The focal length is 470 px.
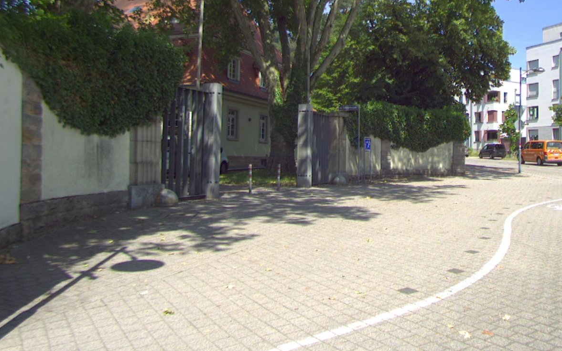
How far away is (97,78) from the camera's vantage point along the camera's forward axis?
9.27 meters

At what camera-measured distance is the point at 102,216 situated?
959cm

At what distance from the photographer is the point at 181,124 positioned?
39.9 ft

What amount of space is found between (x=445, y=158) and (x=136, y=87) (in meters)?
16.6

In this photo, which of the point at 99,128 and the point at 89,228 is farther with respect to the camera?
the point at 99,128

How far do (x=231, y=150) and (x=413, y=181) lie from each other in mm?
14741

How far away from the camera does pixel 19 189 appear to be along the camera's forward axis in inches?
288

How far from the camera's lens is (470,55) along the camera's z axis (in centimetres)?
2697

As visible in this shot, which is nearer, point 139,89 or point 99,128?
point 99,128

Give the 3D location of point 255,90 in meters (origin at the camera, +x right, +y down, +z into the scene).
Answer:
(-1.70, -5.68, 33.17)

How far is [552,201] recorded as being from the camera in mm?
11478

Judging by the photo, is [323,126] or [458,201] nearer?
[458,201]

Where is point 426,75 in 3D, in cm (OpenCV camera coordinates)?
(836, -555, 2621)

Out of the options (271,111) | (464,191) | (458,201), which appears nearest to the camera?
(458,201)

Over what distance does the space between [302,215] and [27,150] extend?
478 cm

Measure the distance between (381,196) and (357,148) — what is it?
740cm

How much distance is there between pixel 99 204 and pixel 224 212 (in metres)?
2.33

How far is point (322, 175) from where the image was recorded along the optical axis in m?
18.9

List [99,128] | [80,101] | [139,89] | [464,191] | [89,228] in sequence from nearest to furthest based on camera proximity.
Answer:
[89,228], [80,101], [99,128], [139,89], [464,191]

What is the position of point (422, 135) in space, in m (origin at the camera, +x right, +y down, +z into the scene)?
(6.86, -1.86, 22.26)

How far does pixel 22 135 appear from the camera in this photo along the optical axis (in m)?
7.40

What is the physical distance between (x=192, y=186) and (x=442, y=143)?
14.3 meters

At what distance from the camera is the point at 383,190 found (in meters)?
15.6
